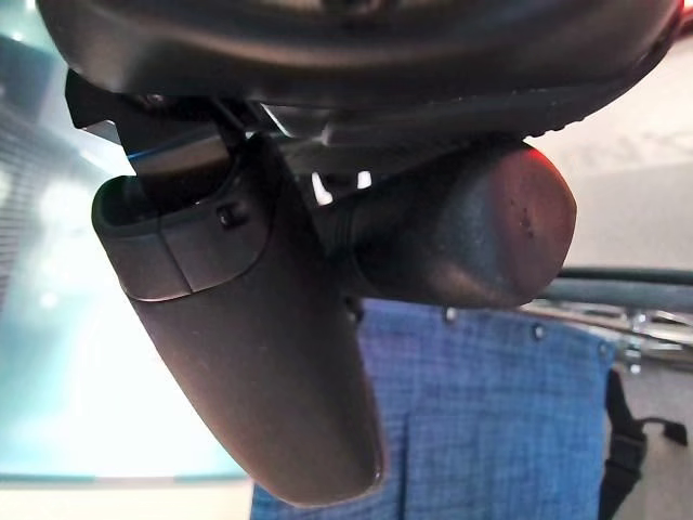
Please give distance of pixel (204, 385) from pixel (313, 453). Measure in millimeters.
Roughly 31 mm
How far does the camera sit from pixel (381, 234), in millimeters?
Roughly 73 mm
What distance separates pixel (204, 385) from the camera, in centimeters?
Roughly 6.7 cm
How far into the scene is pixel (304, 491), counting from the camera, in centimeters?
Roughly 8.2 cm
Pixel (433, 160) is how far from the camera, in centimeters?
Roughly 6.8 cm
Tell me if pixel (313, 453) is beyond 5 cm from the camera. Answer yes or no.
Yes
